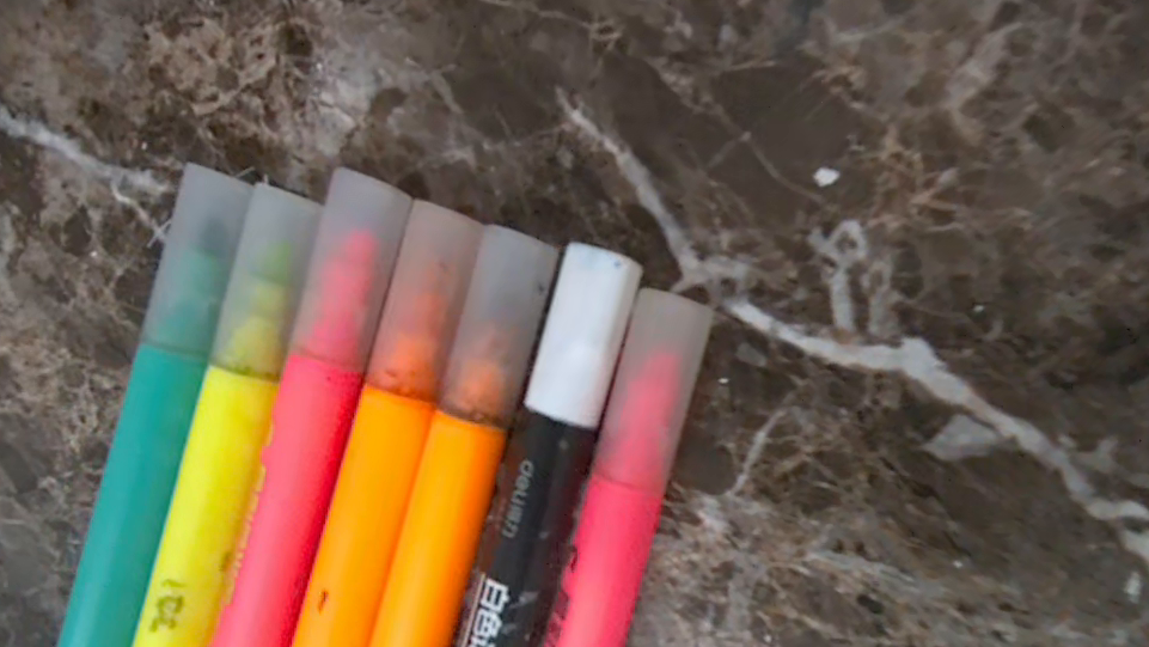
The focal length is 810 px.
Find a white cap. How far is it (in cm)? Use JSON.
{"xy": [596, 287], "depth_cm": 15.3}
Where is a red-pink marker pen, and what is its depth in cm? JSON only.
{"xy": [587, 632], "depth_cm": 15.6}
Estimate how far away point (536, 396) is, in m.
0.157
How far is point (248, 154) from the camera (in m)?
0.175
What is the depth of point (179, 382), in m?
0.165
